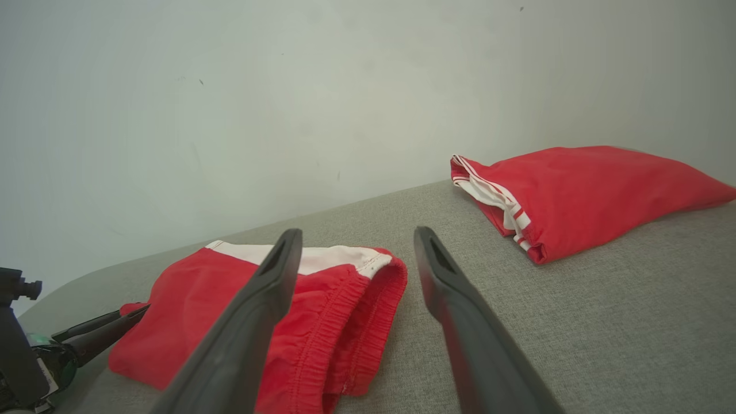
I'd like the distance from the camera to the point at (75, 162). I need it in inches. I'd estimate 22.3 inches.
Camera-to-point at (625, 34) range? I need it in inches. 17.3 inches from the camera.
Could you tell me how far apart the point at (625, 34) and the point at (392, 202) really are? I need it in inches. They're about 19.1 inches apart.
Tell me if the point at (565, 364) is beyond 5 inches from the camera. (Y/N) Y
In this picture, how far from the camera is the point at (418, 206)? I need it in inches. 14.2 inches or so.
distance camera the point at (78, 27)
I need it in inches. Around 17.8 inches.
